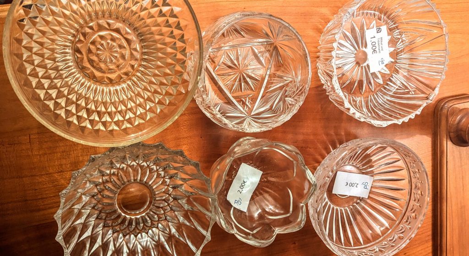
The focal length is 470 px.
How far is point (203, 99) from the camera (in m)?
0.574
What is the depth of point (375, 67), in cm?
68.6
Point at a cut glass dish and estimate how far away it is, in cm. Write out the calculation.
Pixel: (136, 204)
Opposite edges: (56, 213), (213, 198)
Apparent span = sqrt((213 - 56)^2 + (213 - 198)^2) = 158 px
Actual span ≈ 19.4 cm
Distance = focal length * actual span / apparent span = 470 * 19.4 / 158 = 57.7 cm
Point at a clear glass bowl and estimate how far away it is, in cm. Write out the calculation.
Pixel: (253, 73)
Opposite edges: (242, 131), (264, 13)
Apparent span = sqrt((264 - 242)^2 + (131 - 13)^2) = 120 px
Actual span ≈ 15.8 cm
Distance = focal length * actual span / apparent span = 470 * 15.8 / 120 = 61.9 cm
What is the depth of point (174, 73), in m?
0.547
